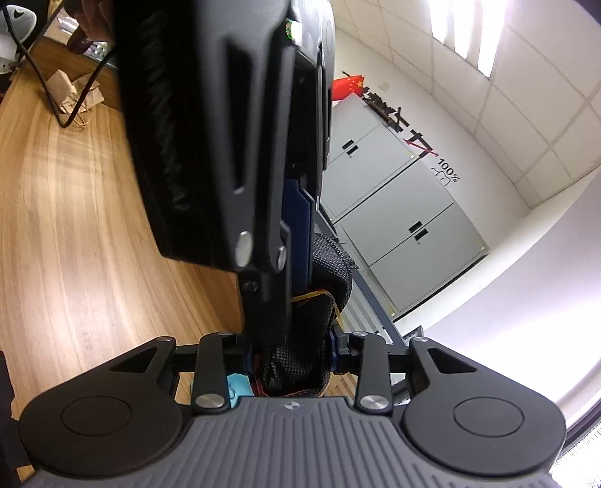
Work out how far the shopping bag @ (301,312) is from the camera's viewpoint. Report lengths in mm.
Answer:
116
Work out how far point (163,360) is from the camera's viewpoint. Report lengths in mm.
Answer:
73
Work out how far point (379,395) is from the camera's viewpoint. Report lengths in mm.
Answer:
62
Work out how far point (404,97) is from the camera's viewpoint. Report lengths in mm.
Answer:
3252
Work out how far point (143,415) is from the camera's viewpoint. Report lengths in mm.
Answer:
48
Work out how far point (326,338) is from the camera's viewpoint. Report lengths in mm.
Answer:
116
